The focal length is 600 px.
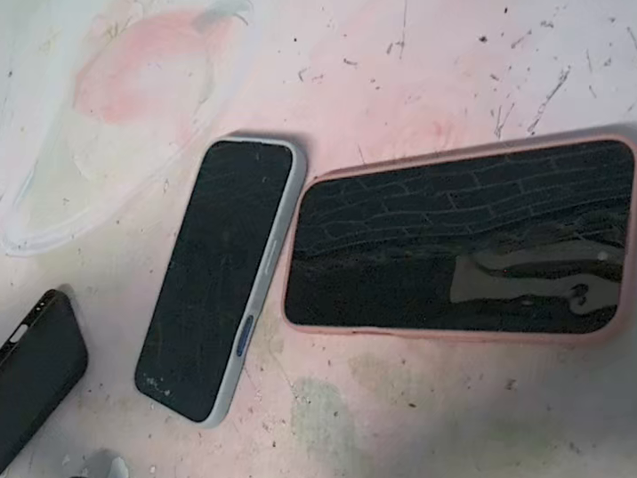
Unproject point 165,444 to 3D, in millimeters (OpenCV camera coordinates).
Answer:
(-88, 112, 325)

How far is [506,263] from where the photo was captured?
0.822ft

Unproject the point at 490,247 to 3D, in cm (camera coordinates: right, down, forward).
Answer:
(6.8, 0.6, 25.6)

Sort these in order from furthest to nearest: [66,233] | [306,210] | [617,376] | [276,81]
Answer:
[66,233] → [276,81] → [306,210] → [617,376]

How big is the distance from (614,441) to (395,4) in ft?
0.736

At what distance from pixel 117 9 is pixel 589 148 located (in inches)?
14.91

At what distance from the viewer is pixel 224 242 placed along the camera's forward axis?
335mm

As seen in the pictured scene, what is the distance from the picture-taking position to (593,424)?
22.3 centimetres

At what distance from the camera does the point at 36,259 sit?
45.7cm

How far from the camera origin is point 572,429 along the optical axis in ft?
0.741

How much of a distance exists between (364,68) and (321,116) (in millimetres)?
30

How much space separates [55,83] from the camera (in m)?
0.516

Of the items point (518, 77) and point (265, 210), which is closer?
point (518, 77)

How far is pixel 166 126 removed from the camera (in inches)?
16.37

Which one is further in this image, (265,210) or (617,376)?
(265,210)

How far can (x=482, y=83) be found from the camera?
298 millimetres

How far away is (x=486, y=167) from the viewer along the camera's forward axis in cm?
27.0

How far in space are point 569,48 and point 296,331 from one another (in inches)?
6.38

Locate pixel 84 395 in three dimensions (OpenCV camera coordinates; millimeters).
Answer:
(-157, 99, 377)

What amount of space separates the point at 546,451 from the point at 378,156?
152mm

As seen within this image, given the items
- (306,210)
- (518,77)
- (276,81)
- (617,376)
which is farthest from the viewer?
(276,81)

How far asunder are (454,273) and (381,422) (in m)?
0.068
